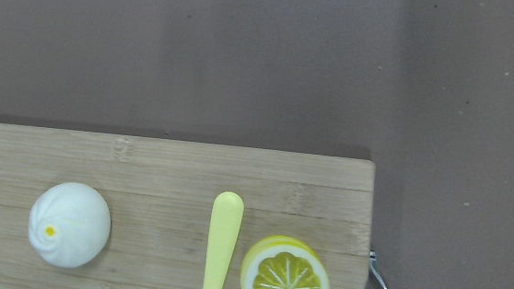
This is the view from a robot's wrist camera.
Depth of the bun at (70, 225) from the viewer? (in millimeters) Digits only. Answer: 294
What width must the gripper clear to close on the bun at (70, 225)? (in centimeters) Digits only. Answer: 5.7
